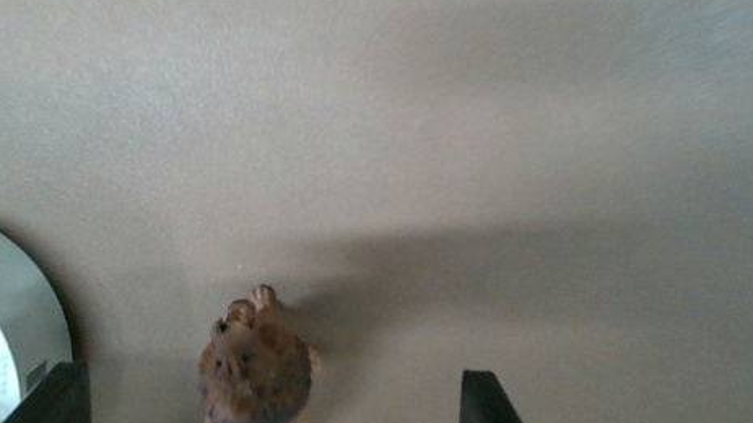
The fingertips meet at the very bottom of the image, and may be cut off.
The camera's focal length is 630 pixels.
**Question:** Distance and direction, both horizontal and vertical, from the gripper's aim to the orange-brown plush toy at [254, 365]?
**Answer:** 0.3 inches left, then 0.3 inches up.

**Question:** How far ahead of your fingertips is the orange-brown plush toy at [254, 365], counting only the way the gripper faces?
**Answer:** 0.4 inches.

